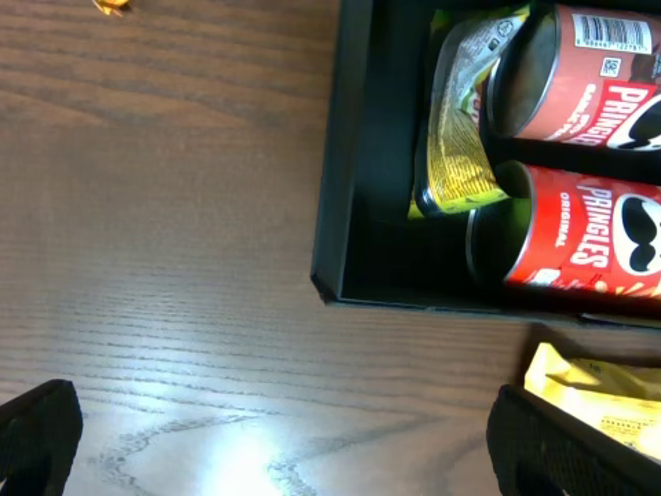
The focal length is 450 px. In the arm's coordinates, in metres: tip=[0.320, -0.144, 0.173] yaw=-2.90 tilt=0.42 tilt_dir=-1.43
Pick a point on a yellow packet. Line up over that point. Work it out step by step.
Yellow packet: pixel (631, 401)
Spot straight below the gripper: (267, 290)
Gap right in the picture ≈ 0.209 m
Gap up in the picture ≈ -0.060 m
Picture right, in the arm's axes = (cos(yaw), sin(yaw)) = (cos(-2.90), sin(-2.90)) = (-0.971, -0.239)
Picture up, in the arm's axes = (-sin(yaw), cos(yaw)) = (0.239, -0.971)
Move = gap right × picture right + gap up × picture up = 0.209 × (-0.971, -0.239) + (-0.060) × (0.239, -0.971) = (-0.217, 0.008) m
Goal = tip + move = (0.320, -0.144) + (-0.217, 0.008) = (0.103, -0.136) m
Distance to move = √((-0.217)² + 0.008²) = 0.217 m
Lined up before the move (within 0.02 m)? 0.217 ≥ 0.02, so no
